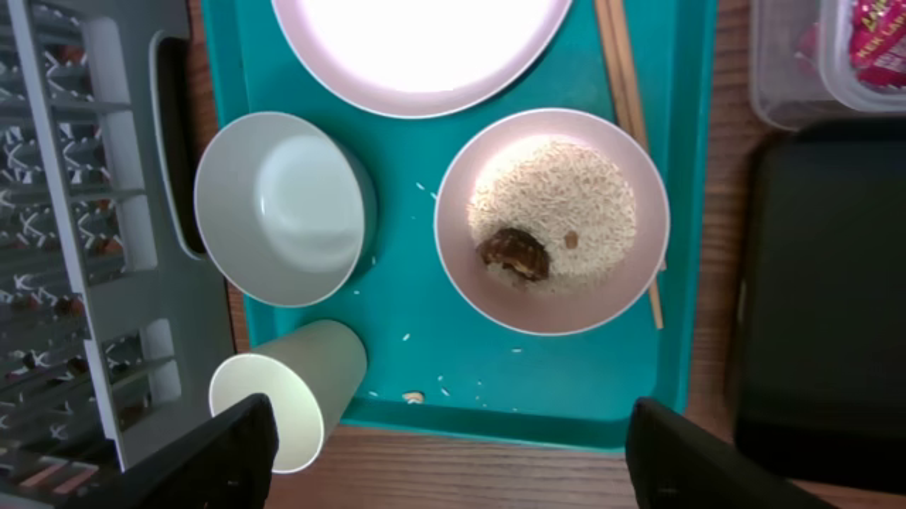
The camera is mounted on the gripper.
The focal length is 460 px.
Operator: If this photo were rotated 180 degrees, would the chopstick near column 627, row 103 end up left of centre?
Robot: yes
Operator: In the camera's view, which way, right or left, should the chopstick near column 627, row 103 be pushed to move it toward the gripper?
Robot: left
